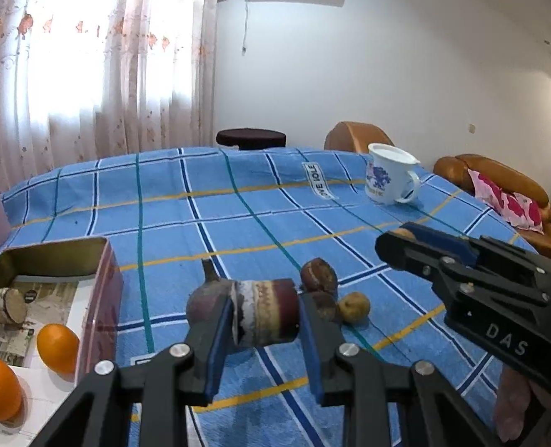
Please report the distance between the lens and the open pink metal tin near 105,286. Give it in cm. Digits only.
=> 16
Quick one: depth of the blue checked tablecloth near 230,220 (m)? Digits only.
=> 0.34
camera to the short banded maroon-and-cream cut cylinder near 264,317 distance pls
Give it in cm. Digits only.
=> 11
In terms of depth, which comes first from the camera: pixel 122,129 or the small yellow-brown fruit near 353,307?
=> small yellow-brown fruit near 353,307
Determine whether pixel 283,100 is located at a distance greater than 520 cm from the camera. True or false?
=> false
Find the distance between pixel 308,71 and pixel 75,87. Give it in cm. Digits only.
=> 204
